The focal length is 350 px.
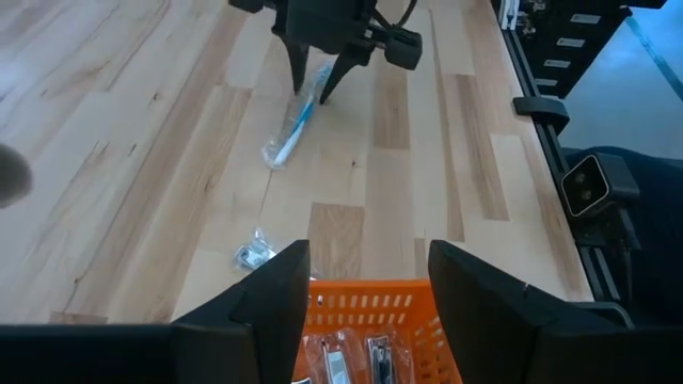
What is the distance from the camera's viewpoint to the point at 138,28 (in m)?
0.46

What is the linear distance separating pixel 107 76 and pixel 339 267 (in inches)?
14.10

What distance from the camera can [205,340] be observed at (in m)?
0.04

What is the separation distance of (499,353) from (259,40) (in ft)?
1.58

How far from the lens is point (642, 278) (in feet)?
0.88

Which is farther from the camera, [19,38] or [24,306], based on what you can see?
[19,38]

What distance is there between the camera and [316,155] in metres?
0.35

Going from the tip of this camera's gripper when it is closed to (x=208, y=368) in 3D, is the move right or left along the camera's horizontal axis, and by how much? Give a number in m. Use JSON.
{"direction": "left", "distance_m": 0.026}

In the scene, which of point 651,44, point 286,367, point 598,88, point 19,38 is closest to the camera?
point 286,367

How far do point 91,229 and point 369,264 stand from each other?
23.5 cm

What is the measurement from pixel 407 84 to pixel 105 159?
336mm

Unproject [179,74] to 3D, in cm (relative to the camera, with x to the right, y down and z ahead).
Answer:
(-19.5, -14.5, 40.9)

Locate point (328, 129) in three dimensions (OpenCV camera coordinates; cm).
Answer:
(-1.7, -7.0, 36.9)

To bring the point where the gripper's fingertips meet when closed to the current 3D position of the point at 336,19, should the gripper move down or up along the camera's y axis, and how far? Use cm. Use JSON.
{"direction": "up", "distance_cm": 16.0}

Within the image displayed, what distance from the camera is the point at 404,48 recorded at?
0.32m

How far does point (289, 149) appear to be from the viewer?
0.35 metres

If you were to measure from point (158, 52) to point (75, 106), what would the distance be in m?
0.12

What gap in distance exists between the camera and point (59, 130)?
348 mm

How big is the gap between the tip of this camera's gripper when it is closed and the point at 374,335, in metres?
0.15

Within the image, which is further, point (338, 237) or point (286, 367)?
point (338, 237)

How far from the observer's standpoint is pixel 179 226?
0.29 m

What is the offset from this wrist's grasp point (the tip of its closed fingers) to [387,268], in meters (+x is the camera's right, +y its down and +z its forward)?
(0.026, 0.040, 0.173)

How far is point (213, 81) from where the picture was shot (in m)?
0.41

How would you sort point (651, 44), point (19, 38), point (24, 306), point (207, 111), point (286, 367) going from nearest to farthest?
1. point (286, 367)
2. point (24, 306)
3. point (207, 111)
4. point (19, 38)
5. point (651, 44)

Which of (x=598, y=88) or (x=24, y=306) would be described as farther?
(x=598, y=88)

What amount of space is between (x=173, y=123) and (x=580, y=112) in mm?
2148

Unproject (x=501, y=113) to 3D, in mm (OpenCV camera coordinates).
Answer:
(183, -95, 400)
